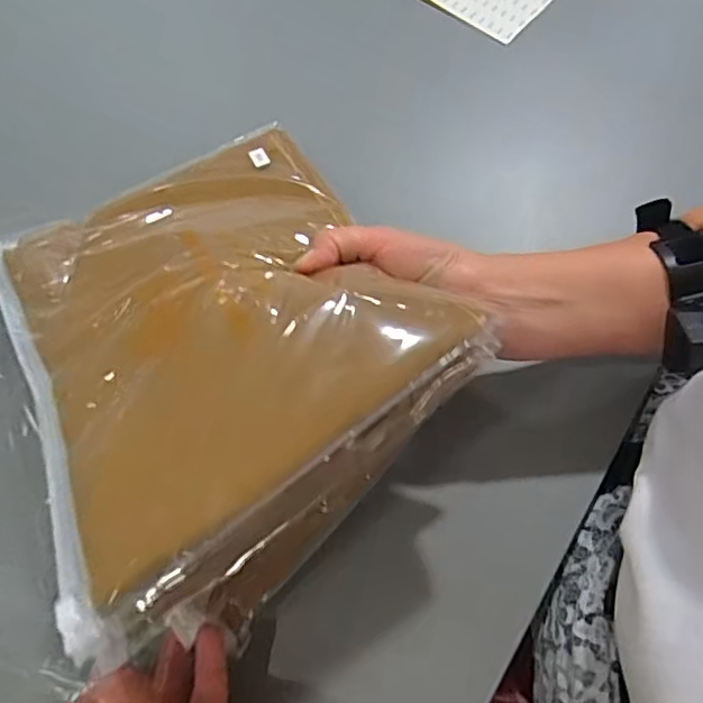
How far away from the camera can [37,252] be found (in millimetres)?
455

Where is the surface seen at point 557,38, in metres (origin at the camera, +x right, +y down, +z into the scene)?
(0.239, -0.365, 0.703)

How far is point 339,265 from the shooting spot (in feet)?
1.23

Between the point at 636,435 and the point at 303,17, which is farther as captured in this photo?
the point at 303,17

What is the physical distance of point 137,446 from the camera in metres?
0.33

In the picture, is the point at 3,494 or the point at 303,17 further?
the point at 303,17

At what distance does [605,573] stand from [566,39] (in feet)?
1.93

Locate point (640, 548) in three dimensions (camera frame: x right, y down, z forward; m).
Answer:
(0.143, 0.096, 0.324)

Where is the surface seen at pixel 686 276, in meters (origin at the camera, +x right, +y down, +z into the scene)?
(0.184, -0.040, 0.338)

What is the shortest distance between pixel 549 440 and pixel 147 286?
25.7 centimetres

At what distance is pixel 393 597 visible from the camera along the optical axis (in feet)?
1.32

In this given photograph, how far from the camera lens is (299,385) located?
1.068 feet

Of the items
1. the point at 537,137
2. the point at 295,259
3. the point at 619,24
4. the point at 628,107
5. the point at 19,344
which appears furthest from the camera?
the point at 537,137

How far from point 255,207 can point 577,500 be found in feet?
0.89

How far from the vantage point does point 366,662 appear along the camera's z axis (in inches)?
15.48

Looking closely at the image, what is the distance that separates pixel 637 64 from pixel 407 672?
68.3cm

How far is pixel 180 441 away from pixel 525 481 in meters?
0.21

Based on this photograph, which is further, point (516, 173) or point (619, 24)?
point (516, 173)

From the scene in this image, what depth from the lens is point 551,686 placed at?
40.9cm

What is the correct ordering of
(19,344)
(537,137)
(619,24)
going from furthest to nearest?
(537,137), (619,24), (19,344)

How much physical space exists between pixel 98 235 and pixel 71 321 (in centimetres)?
7.0

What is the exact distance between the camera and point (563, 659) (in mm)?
399

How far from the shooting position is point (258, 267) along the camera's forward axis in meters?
0.38
